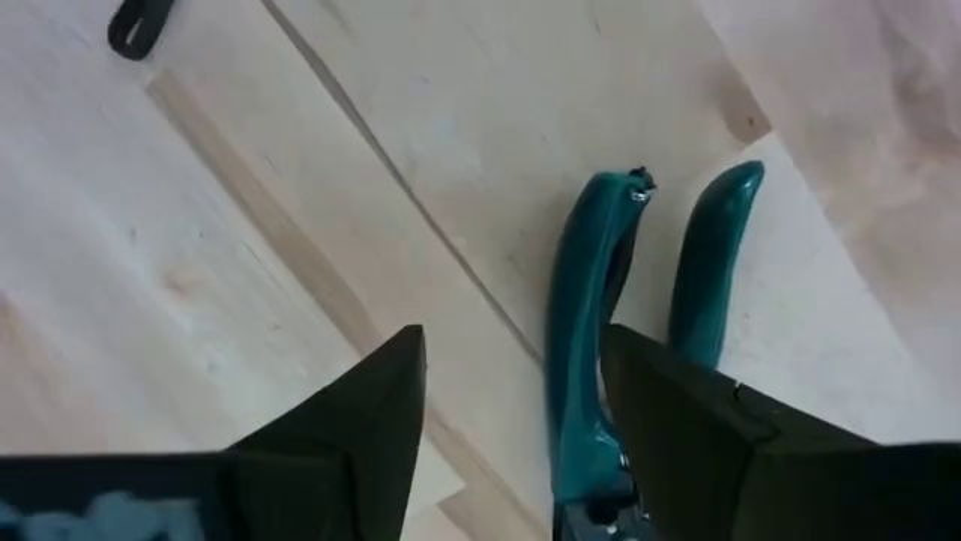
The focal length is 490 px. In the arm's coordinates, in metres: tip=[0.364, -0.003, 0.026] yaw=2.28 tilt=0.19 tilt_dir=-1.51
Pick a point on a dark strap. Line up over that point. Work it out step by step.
Dark strap: pixel (138, 21)
Going straight down, the gripper lands at: (533, 302)
Offset right in the picture: about -0.110 m
Offset up in the picture: about 0.077 m
Picture right, in the arm's axes = (cos(yaw), sin(yaw)) = (cos(2.28), sin(2.28)) = (-0.651, 0.759)
Picture up, in the arm's axes = (-sin(yaw), cos(yaw)) = (-0.759, -0.651)
Move = offset right * picture right + offset up * picture up = -0.110 * (-0.651, 0.759) + 0.077 * (-0.759, -0.651) = (0.013, -0.134) m
Target = tip + move = (0.364, -0.003) + (0.013, -0.134) = (0.377, -0.137) m
Length of the move = sqrt(0.013^2 + (-0.134)^2) = 0.135 m
Already lined up (within 0.02 m)? 0.135 >= 0.02, so no
